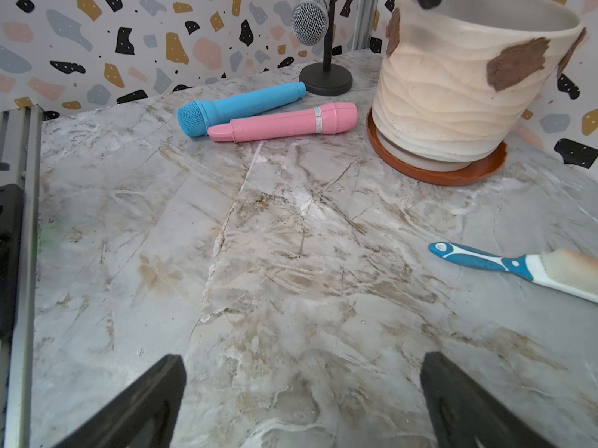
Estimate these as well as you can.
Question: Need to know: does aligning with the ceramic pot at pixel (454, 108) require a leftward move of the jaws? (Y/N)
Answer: N

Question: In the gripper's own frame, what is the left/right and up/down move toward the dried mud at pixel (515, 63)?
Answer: 20.6 cm right, 10.8 cm up

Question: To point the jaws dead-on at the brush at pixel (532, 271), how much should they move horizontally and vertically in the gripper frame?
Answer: 24.0 cm right, 7.4 cm down

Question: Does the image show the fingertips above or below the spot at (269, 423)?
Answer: above

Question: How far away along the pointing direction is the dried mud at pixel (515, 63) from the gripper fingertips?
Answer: 22.5 cm

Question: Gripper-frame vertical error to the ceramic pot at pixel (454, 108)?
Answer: 6.8 cm up

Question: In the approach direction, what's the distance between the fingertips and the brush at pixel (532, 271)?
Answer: 15.6 cm

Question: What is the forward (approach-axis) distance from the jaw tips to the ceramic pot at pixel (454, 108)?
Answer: 25.6 cm

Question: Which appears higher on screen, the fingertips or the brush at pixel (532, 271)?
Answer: the brush at pixel (532, 271)

